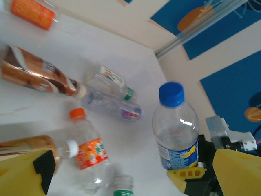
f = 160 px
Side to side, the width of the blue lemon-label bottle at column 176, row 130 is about 6.5 cm.
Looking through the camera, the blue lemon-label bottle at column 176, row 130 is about 22.1 cm away.
